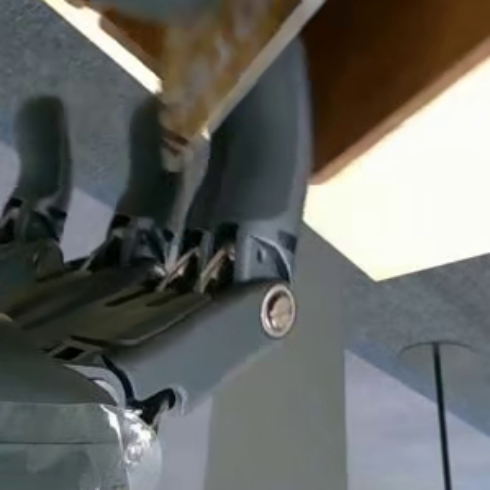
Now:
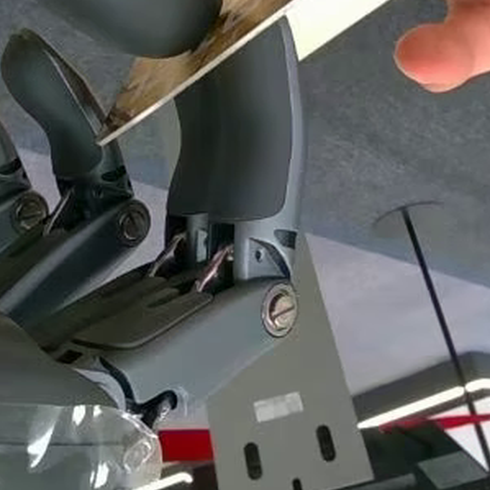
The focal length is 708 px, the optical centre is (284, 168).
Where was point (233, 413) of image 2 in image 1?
out of view
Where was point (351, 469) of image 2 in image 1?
out of view
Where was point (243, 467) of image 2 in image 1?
out of view
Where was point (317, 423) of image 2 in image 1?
out of view
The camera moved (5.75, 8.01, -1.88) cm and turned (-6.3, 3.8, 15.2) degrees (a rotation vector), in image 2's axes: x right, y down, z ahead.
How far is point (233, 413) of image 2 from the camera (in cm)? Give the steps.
Same point in image 1: out of view, so can't triangulate
Estimated depth ≈ 108.8 cm
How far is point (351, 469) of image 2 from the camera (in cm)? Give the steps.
Same point in image 1: out of view, so can't triangulate
Estimated depth ≈ 102.0 cm
